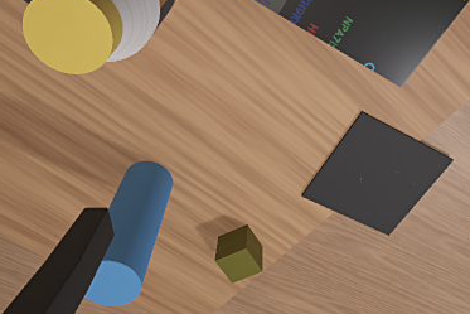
1. The gripper should point straight at the cube at (240, 254). How far must it move in each in-plane direction?
36 mm to the left, 141 mm down
2. The cylinder at (131, 233): left or right of the hand?
left
3. Distance the end effector must still advance to draw even with the cube at (240, 254)?
129 mm
4. Could you say whether the bottle at (102, 3) or the tile at (376, 174) is closer to the end effector tips?
the bottle
